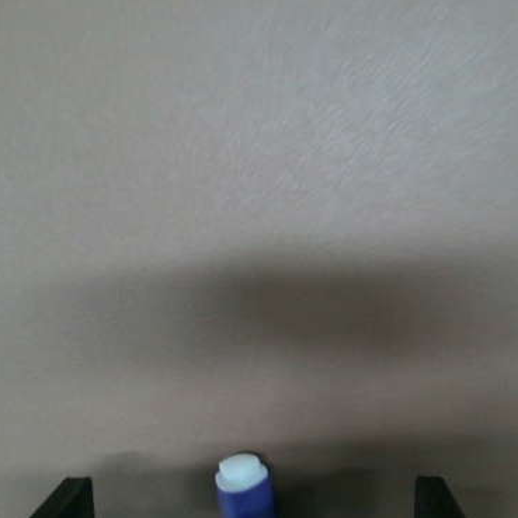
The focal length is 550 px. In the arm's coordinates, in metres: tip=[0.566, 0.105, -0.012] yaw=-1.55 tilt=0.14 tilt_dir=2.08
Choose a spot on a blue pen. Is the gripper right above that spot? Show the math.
Blue pen: at (243, 477)
Going straight down, the gripper lands at: (255, 489)
Error right in the image: about -0.001 m
Error up in the image: about 0.011 m
Image right, in the arm's axes = (cos(yaw), sin(yaw)) = (cos(-1.55), sin(-1.55)) = (0.021, -1.000)
Image up, in the arm's axes = (-sin(yaw), cos(yaw)) = (1.000, 0.021)
Move = error right * image right + error up * image up = -0.001 * (0.021, -1.000) + 0.011 * (1.000, 0.021) = (0.011, 0.001) m
Target = tip + move = (0.566, 0.105) + (0.011, 0.001) = (0.577, 0.106) m
Length of the move = sqrt(0.011^2 + 0.001^2) = 0.011 m
Lined up (within 0.02 m)? 0.011 < 0.02, so yes
